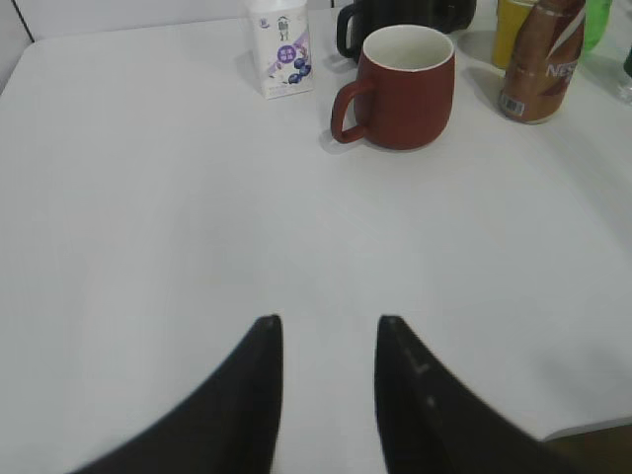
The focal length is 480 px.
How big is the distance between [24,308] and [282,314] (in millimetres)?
186

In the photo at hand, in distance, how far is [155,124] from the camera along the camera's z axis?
1.621ft

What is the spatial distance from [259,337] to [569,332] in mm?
283

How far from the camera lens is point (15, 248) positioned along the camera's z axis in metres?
0.389

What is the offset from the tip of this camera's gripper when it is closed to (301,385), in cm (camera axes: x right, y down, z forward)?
(-1.2, 6.7, 18.3)

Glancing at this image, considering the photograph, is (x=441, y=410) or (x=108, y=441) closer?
(x=441, y=410)

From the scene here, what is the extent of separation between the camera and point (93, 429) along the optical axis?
0.953 ft

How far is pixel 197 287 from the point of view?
1.168 feet

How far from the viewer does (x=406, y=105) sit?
0.415 meters

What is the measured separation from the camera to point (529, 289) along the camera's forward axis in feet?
1.122

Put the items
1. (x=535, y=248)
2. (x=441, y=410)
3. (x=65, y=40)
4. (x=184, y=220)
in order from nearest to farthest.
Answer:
(x=441, y=410) → (x=535, y=248) → (x=184, y=220) → (x=65, y=40)

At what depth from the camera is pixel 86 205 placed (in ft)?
1.375

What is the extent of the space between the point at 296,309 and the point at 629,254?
24.6 centimetres

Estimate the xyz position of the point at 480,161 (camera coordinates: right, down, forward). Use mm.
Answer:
(146, -52, 435)

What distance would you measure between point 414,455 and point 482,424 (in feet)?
0.043

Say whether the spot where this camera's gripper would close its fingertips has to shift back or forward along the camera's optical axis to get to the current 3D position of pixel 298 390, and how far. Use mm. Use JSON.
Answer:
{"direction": "forward", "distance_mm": 180}

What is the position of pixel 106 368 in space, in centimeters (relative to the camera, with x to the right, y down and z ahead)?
(-13.6, 9.6, 31.6)

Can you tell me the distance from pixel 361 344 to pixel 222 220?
0.157 metres

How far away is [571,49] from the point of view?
418mm

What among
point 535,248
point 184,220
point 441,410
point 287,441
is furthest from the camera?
point 184,220

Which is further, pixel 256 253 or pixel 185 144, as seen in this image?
pixel 185 144

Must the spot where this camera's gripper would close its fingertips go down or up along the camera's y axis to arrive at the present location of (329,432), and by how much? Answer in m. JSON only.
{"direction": "down", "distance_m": 0.087}

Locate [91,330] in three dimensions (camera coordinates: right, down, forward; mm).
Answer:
(-154, 76, 336)

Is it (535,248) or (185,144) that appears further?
(185,144)

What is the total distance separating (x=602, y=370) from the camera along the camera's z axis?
300mm

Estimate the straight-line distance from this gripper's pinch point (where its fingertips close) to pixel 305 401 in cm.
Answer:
19.1

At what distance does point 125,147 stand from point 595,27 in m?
0.518
